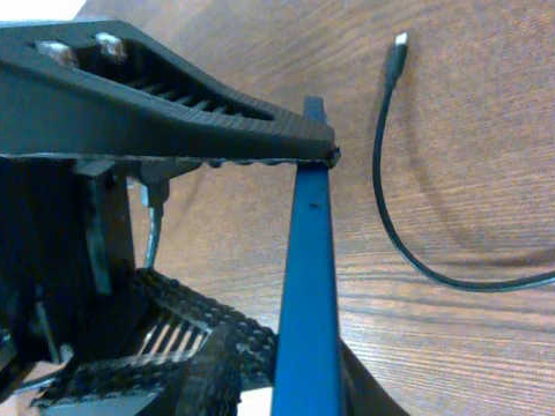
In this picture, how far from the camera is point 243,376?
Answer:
approx. 4.9 inches
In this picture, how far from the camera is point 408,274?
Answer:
approx. 8.5 inches
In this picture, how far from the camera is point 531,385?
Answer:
approx. 6.9 inches
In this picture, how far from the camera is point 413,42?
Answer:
approx. 8.5 inches
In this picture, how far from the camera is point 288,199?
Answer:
approx. 10.9 inches
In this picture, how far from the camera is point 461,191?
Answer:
approx. 7.8 inches
